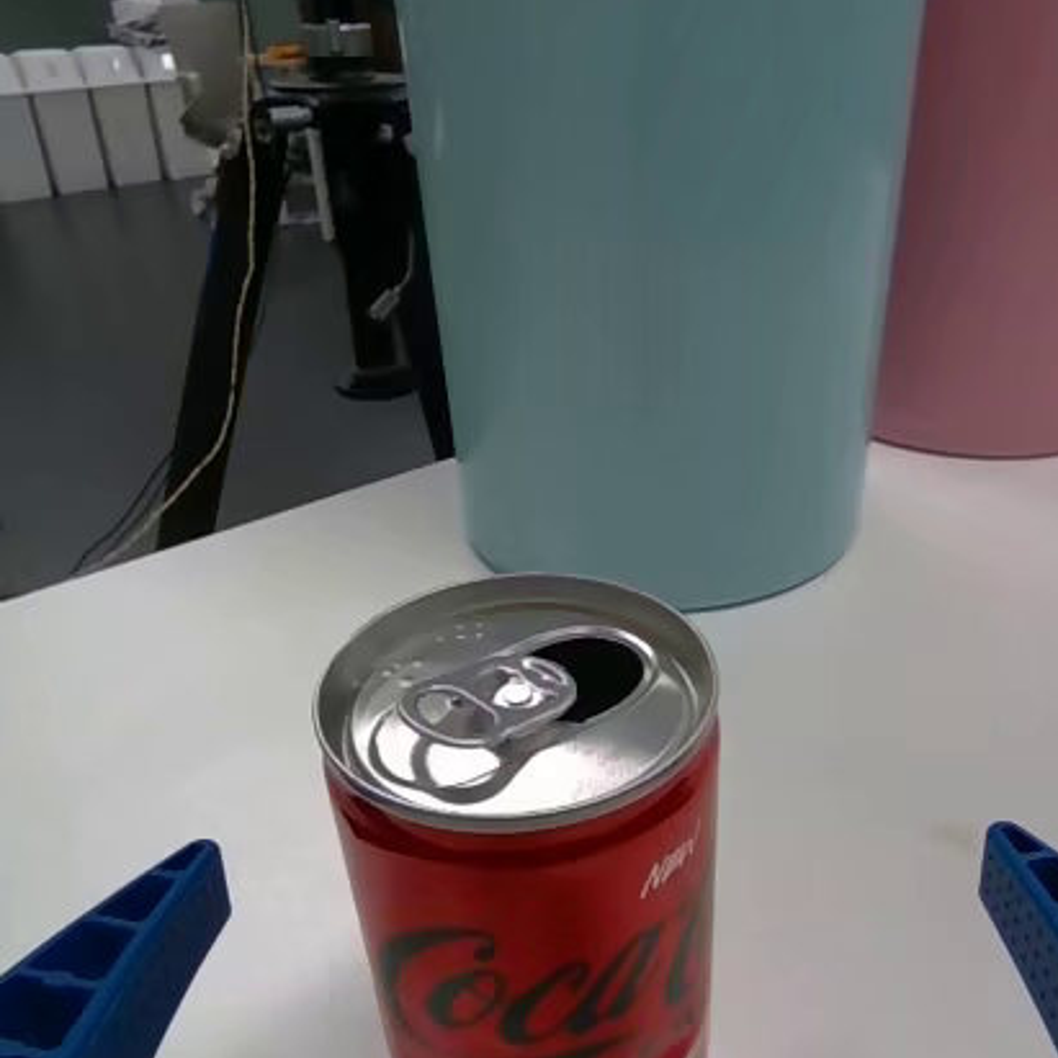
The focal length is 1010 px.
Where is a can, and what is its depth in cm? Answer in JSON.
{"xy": [529, 920], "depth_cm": 11.8}
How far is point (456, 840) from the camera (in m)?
0.113
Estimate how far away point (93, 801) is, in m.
0.260
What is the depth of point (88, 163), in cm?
547.0
